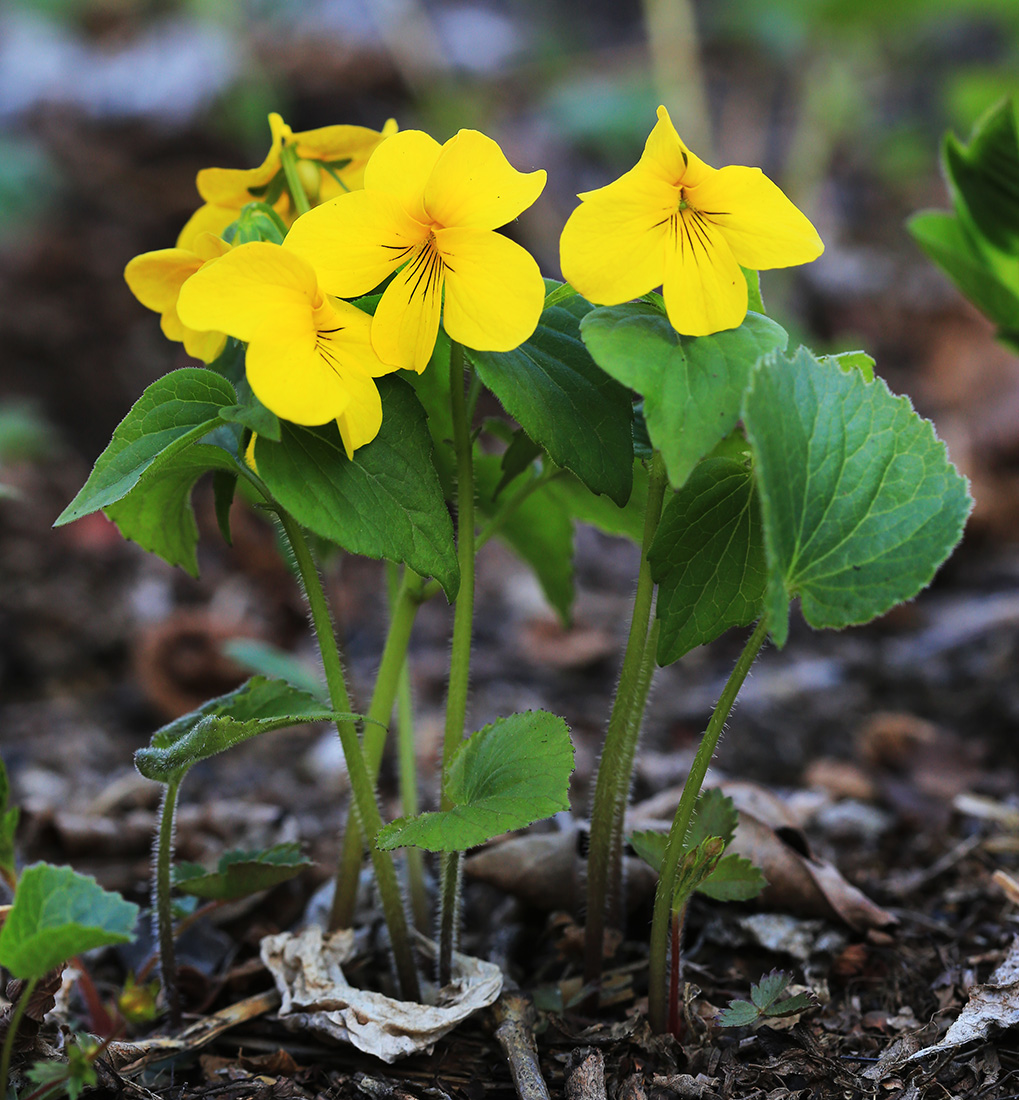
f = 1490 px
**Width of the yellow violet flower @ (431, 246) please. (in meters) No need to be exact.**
about 0.02 meters

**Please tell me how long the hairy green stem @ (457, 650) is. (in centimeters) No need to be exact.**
about 7 centimeters

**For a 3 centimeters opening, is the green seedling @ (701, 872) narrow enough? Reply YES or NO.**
YES

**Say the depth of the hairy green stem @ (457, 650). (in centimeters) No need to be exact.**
about 17 centimeters

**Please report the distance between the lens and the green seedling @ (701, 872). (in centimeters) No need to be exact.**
about 15 centimeters

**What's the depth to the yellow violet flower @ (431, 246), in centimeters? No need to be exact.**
about 15 centimeters

